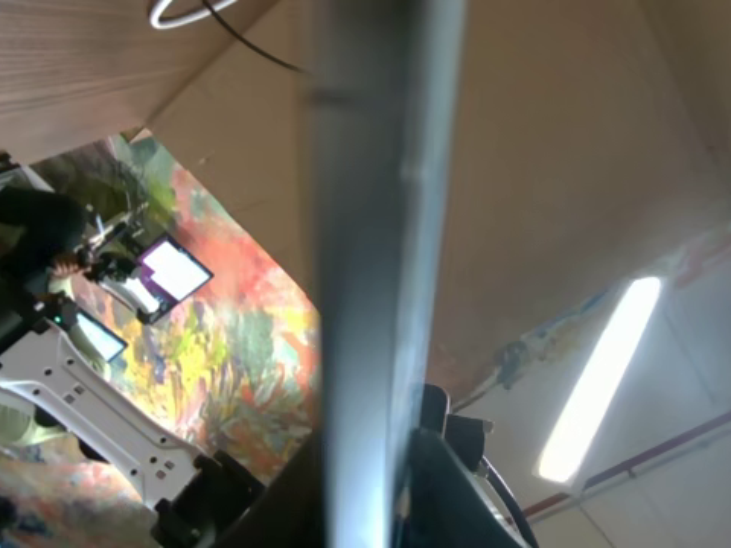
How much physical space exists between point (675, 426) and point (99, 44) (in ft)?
9.65

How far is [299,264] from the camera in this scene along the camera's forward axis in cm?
100.7

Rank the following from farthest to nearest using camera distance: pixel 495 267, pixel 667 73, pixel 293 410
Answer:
pixel 293 410
pixel 495 267
pixel 667 73

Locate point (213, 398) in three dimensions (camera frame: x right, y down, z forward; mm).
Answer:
(-914, 751, 3015)

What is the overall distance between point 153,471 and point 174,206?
2233 millimetres

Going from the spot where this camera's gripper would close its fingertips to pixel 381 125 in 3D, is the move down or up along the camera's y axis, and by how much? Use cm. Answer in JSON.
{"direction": "up", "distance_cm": 4.7}

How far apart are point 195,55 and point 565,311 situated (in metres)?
0.83

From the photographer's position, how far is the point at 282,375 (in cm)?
296.6

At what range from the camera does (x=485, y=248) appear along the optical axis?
95.4 centimetres

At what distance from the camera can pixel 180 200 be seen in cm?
246.8

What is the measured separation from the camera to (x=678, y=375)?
2.56m

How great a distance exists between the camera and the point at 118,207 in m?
2.18

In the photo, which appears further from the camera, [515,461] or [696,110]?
[515,461]

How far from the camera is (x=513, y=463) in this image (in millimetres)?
2861

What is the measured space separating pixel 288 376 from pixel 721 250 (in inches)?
101.32

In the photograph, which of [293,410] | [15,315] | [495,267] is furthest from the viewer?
[293,410]

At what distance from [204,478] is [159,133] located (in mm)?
677

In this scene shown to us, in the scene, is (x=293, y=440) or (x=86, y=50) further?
(x=293, y=440)

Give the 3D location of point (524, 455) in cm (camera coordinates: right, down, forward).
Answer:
(93.4, 106.9, 284.5)

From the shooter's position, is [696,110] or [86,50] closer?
[86,50]

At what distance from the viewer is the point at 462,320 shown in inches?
40.67

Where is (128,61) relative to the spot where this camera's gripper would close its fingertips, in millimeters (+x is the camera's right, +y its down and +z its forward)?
(-269, -273, 469)

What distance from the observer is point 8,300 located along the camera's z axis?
1.472 ft

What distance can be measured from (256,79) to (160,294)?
1.92 meters

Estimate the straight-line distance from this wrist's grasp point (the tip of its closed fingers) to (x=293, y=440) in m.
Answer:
3.27

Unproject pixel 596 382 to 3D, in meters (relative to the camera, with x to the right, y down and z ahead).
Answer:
(1.136, 0.537, 2.373)

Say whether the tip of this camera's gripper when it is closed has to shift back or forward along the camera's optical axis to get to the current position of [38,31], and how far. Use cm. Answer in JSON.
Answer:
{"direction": "forward", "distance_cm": 27.8}
